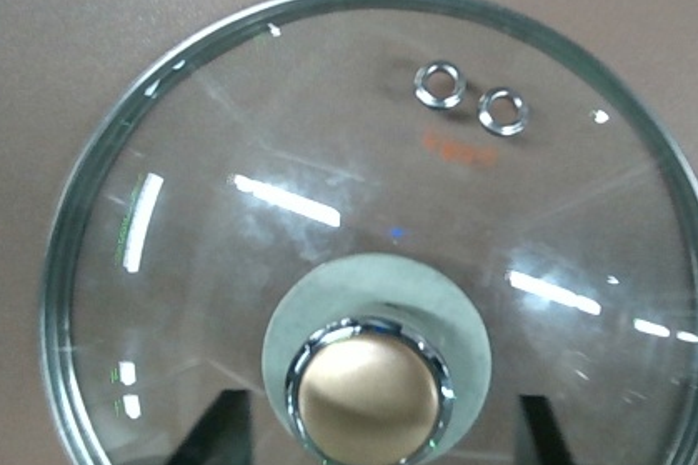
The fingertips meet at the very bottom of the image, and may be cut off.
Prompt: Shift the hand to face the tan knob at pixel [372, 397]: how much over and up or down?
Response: 0.3 cm to the left and 1.1 cm up in the gripper frame.

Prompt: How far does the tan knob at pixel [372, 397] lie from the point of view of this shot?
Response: The tan knob at pixel [372, 397] sits about 16.8 cm away.

